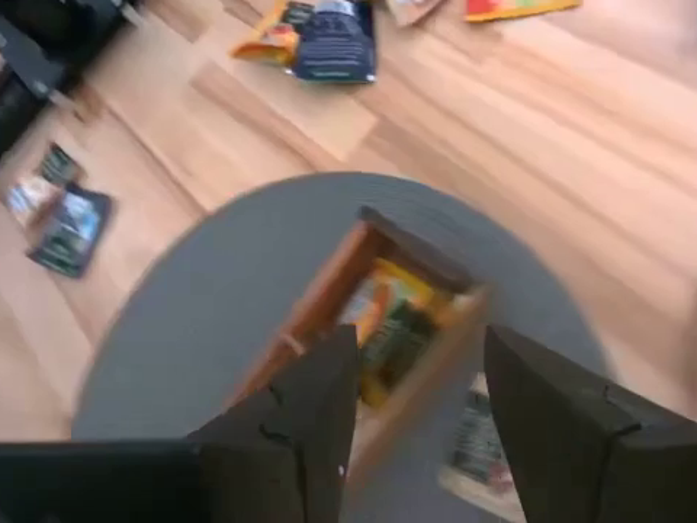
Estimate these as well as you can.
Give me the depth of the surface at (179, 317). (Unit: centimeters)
35.1 cm or so.
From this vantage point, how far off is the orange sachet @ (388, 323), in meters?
The orange sachet @ (388, 323) sits about 0.232 m away.
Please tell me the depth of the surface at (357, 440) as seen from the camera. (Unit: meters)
About 0.227 m.
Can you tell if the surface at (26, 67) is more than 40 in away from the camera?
no
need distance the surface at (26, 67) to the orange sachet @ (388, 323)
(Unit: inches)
I get 18.1 in.
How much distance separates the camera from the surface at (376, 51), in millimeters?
352 mm or so.
